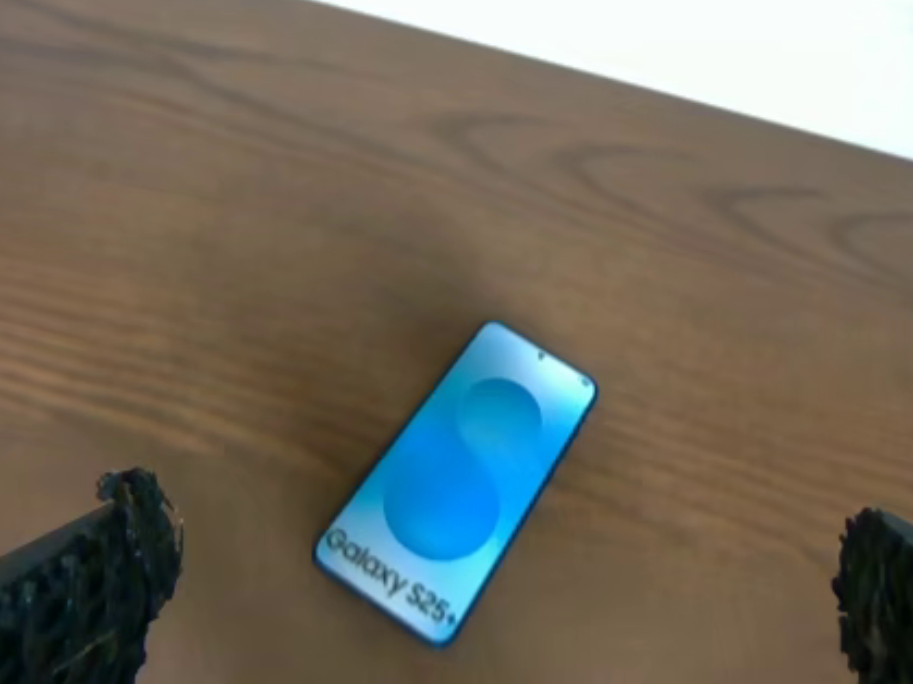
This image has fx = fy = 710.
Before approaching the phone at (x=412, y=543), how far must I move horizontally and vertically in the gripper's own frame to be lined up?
left by 4.3 centimeters / down by 17.0 centimeters

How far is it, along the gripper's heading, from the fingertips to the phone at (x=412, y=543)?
16.7 centimeters

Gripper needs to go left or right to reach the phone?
left

